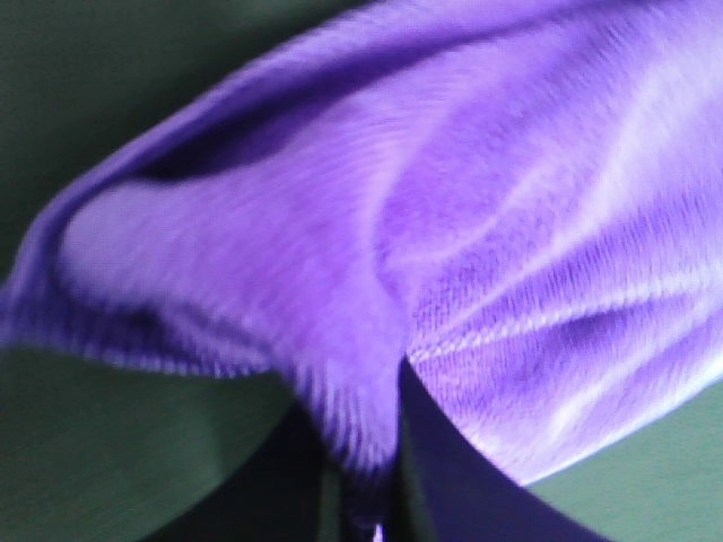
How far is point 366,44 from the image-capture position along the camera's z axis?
0.368 feet

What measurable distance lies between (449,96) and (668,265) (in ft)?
0.28

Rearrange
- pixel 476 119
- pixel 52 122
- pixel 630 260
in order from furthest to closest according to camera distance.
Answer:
pixel 630 260 > pixel 476 119 > pixel 52 122

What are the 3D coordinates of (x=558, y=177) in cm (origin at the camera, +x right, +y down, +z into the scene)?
(4.9, -1.7, 13.9)

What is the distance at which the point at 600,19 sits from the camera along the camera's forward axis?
129mm

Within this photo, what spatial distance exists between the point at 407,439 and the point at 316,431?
13mm

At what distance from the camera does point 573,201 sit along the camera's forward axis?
14.3 cm

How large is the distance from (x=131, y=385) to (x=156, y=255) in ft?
0.13

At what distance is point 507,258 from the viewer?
14.0cm

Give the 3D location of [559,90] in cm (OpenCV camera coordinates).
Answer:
(4.7, -3.7, 13.2)

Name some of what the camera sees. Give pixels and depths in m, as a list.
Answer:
- towel (452, 226): 0.130 m

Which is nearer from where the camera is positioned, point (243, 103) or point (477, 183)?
point (243, 103)

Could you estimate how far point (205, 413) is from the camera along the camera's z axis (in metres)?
0.13

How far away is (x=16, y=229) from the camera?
0.10m

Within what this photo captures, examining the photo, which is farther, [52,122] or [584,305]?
[584,305]

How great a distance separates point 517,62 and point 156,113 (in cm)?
7.8

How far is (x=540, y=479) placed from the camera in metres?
0.17

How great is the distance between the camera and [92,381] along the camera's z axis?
11.9 cm
